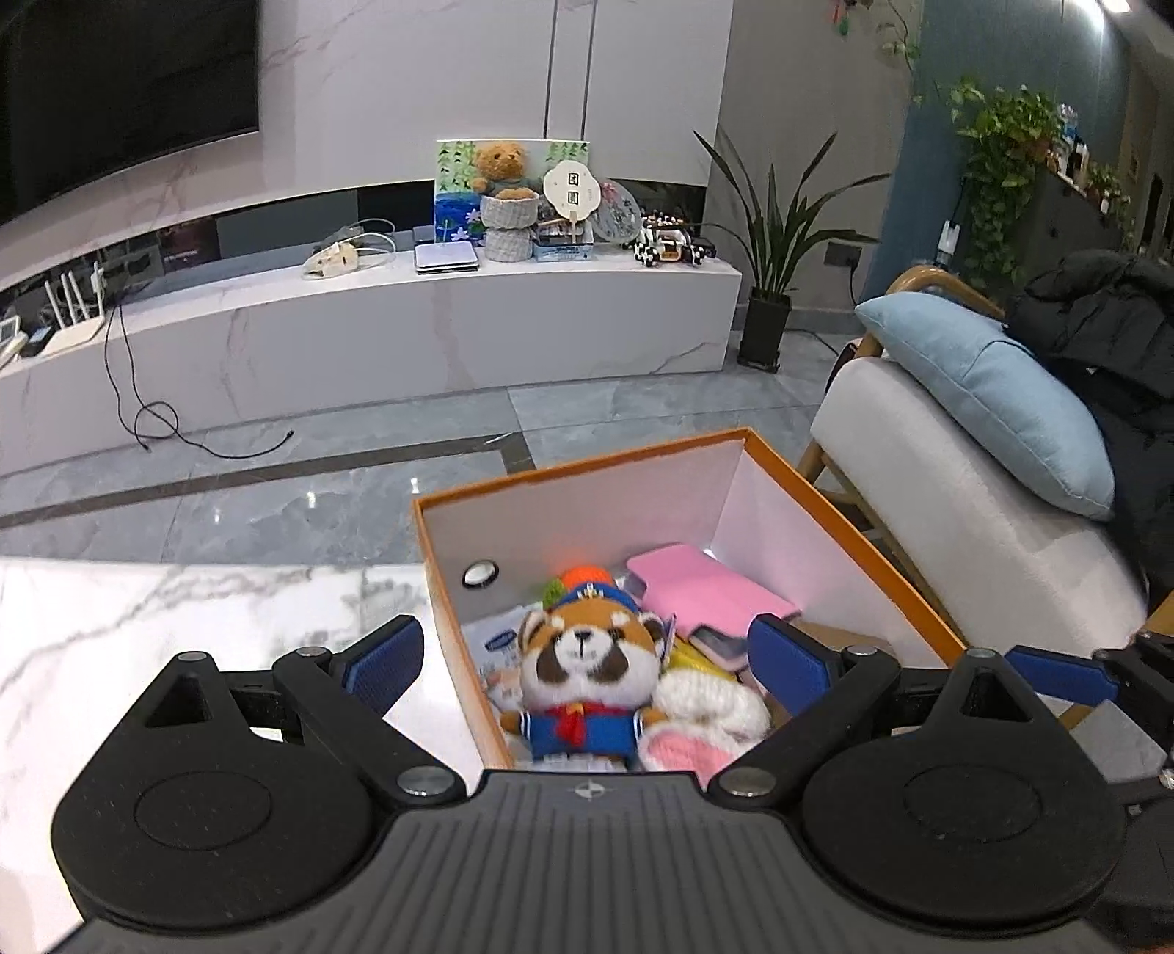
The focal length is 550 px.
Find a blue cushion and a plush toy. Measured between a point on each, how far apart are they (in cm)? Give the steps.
Blue cushion: at (988, 382), depth ≈ 50.3 cm
Plush toy: at (593, 654), depth ≈ 23.6 cm
Offset across the image ≈ 49.8 cm
Depth offset = 50.3 − 23.6 = 26.7 cm
Distance = √(offset across the image² + depth offset²) = √(49.8² + 26.7²) = 56.5 cm
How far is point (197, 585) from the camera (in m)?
0.330
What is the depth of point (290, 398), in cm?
115.9
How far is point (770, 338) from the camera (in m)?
1.527
